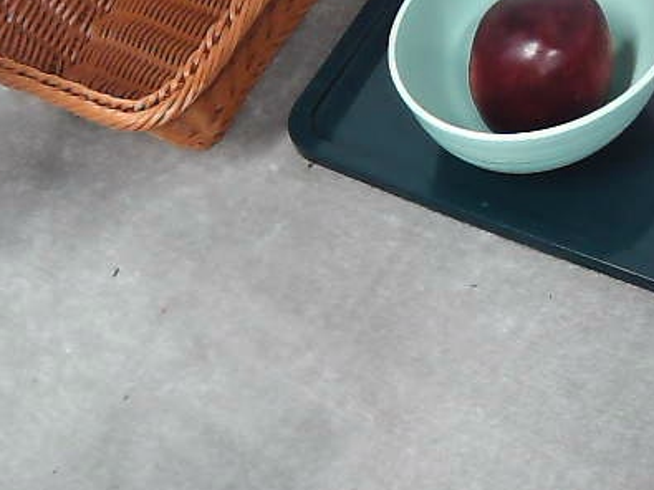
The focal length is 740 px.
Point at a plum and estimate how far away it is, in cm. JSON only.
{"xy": [542, 57], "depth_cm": 31.5}
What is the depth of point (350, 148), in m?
0.398
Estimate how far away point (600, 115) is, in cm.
29.0
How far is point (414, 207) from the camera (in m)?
0.374
